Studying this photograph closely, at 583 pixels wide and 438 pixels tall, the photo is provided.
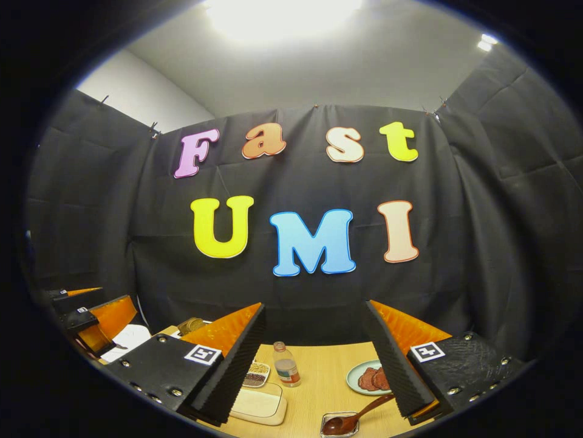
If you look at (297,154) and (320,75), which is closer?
(297,154)

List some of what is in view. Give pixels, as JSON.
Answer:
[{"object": "wooden table", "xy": [318, 389]}, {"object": "brown wooden spoon", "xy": [356, 418]}, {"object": "small bottle", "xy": [286, 371]}]

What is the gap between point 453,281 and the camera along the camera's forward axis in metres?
0.63

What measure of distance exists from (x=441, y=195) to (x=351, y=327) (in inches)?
32.56

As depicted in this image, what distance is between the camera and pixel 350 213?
81.0 cm

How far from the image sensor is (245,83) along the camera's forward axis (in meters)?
1.58

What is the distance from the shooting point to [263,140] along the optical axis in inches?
36.56

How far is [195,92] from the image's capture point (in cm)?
161.2

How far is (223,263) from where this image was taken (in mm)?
822

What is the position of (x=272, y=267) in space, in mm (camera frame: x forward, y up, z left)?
(803, -234, 82)

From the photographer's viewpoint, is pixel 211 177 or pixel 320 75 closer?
pixel 211 177

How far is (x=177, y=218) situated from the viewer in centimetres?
86.0

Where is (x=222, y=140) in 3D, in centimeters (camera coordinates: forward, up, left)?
(94.5, 47.9, 38.8)

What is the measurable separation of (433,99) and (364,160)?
187.7cm

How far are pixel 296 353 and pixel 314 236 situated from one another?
0.56 metres

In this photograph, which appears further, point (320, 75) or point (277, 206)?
point (320, 75)

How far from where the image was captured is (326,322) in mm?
727

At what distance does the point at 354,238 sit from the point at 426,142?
2.481 feet
